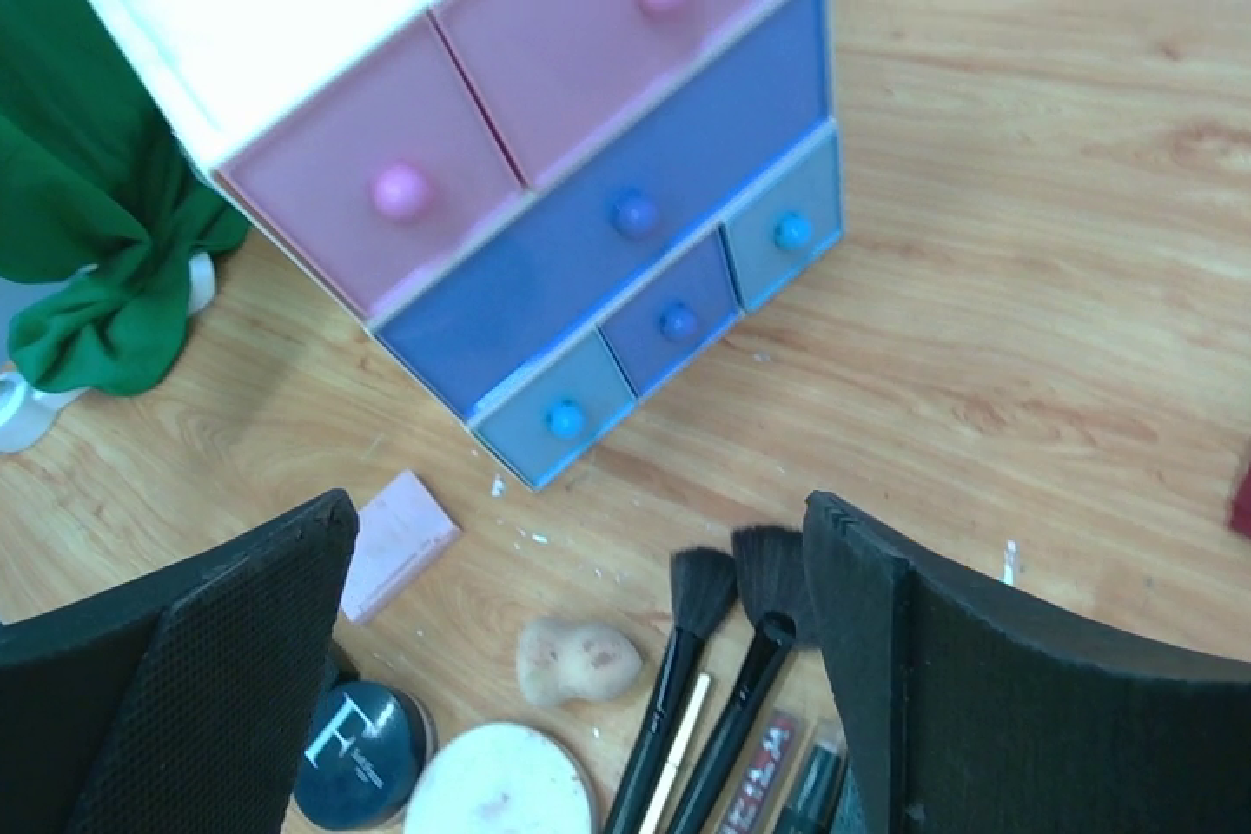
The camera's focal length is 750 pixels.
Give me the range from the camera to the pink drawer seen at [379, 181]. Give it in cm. 23.5 centimeters
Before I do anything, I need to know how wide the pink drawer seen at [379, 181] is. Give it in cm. 7.3 centimeters
